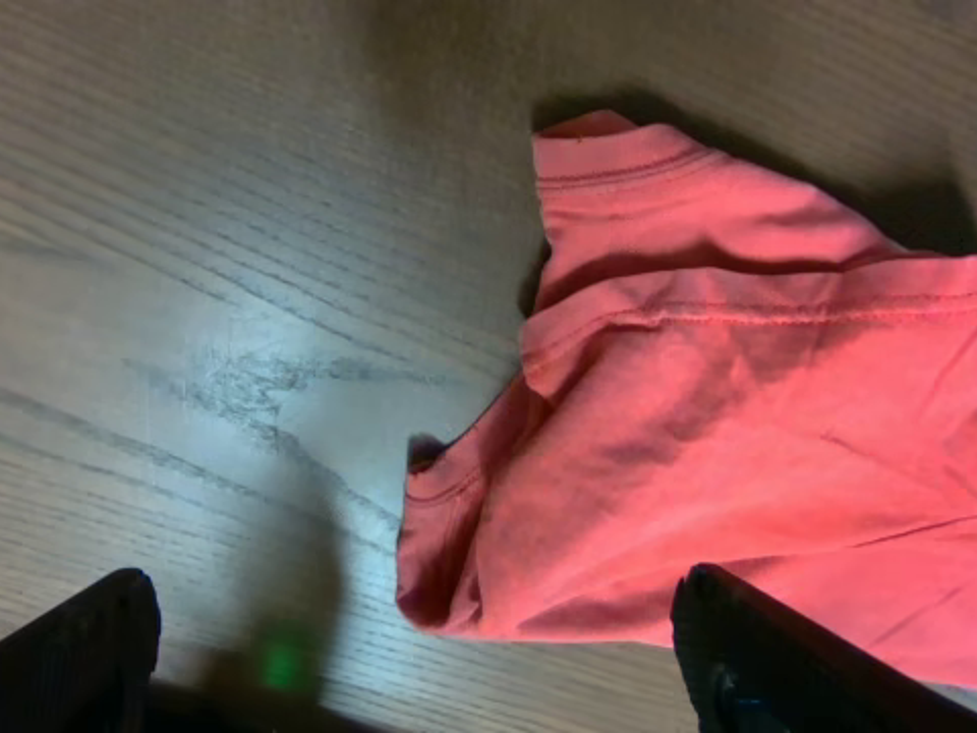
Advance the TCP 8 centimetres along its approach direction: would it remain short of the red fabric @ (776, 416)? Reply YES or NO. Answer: YES.
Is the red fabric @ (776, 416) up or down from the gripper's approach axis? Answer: Down.
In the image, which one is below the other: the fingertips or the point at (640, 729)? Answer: The point at (640, 729).
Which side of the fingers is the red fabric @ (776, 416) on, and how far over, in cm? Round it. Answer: 14 centimetres right.
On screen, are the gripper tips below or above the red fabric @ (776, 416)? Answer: Below.
